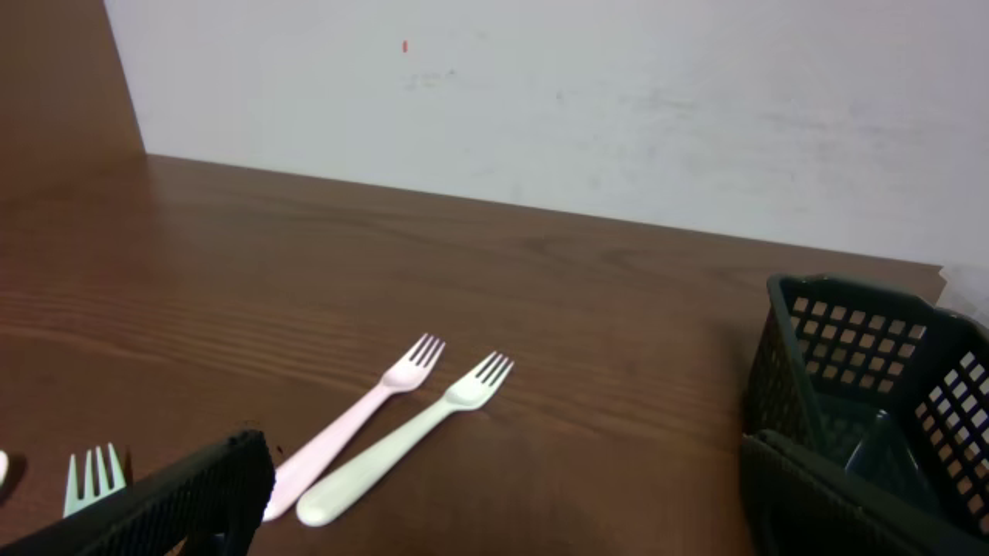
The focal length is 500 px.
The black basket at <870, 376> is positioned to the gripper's right.
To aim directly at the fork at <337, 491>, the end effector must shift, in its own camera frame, down.
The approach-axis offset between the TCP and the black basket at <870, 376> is 0.208 meters.
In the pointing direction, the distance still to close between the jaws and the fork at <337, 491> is 0.114 meters.
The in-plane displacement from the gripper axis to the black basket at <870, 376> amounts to 0.257 meters right and 0.139 meters down.
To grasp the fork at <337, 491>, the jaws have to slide left.
